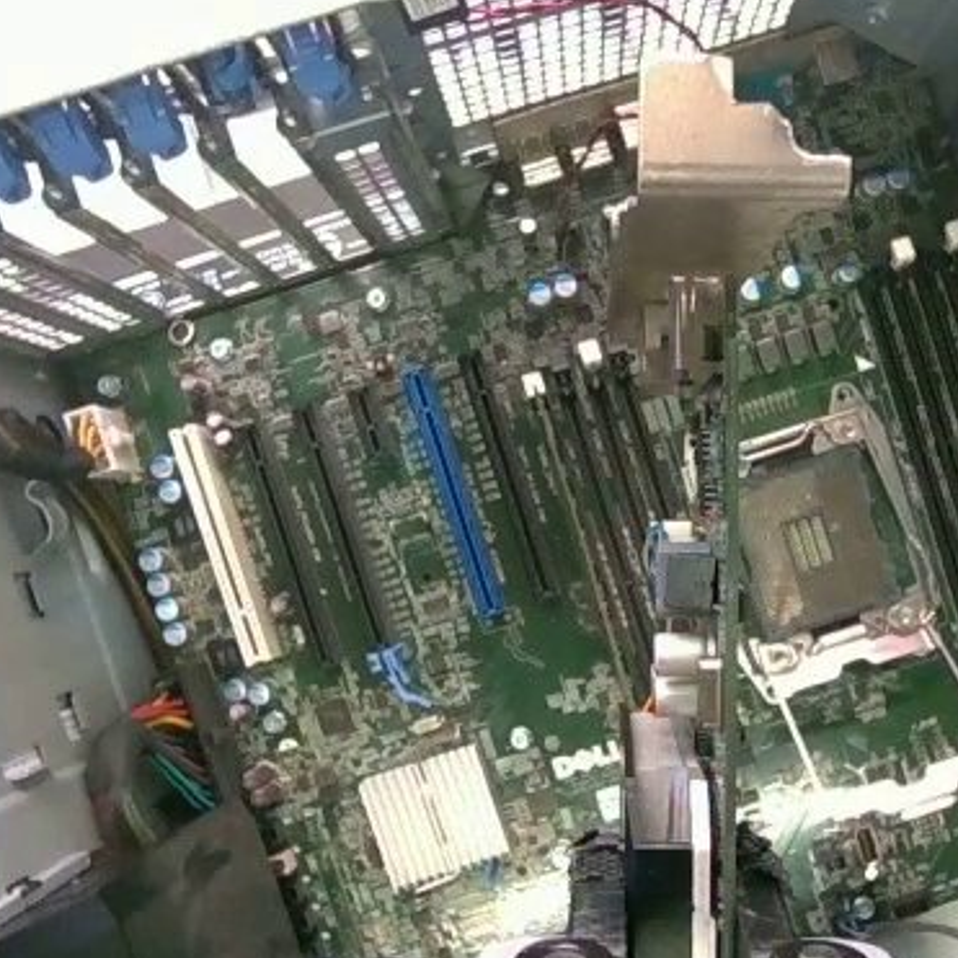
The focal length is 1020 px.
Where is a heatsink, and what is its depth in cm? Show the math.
Location: (435, 817)
Edges: (376, 840), (494, 801)
Span in the image = √((494 - 376)² + (840 - 801)²) = 124 px
Real span ≈ 4.5 cm
Distance from the camera = focal length × real span / span in the image = 1020 × 4.5 / 124 = 37.0 cm
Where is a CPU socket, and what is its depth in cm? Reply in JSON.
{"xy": [822, 535], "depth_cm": 36.6}
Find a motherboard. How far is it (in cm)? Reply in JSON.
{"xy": [357, 690], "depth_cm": 36.4}
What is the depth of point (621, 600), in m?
0.364
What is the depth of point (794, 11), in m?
0.317
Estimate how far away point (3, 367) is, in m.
0.326
